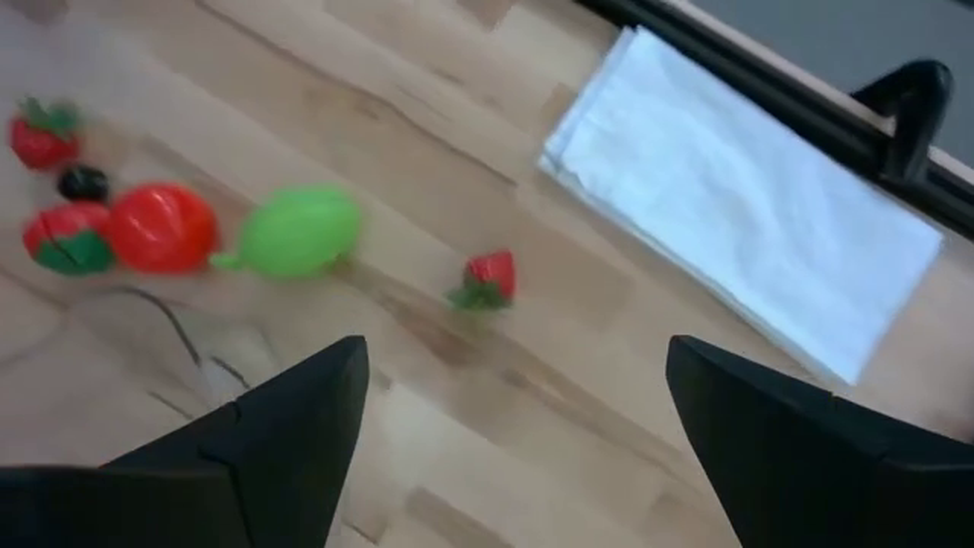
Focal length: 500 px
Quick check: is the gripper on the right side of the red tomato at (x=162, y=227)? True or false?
true
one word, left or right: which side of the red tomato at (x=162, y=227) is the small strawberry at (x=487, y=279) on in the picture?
right
